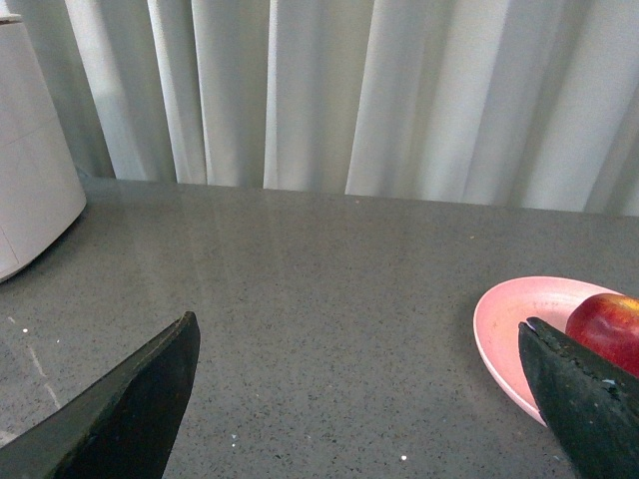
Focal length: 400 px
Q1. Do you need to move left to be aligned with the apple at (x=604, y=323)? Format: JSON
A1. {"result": false}

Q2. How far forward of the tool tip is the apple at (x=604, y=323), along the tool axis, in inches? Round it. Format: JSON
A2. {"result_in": 8}

